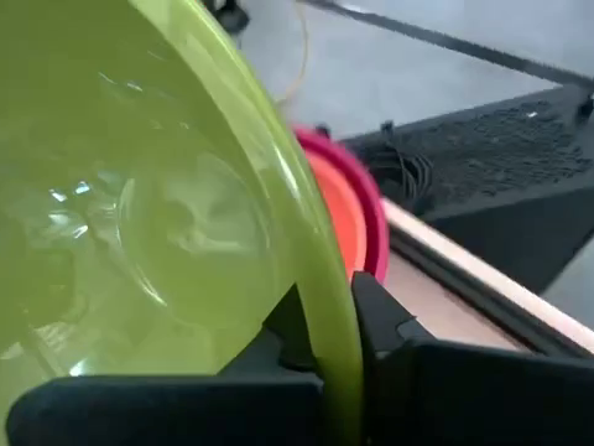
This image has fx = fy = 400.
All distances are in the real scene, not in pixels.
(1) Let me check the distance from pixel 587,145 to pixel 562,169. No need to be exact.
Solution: 7 cm.
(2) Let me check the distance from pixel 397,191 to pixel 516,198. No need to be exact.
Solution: 20 cm.
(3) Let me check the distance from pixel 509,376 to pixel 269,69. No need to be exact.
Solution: 218 cm.
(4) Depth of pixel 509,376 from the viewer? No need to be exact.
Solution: 4 cm.
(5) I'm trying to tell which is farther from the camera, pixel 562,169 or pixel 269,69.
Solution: Pixel 269,69.
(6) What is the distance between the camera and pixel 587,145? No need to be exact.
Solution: 74 cm.
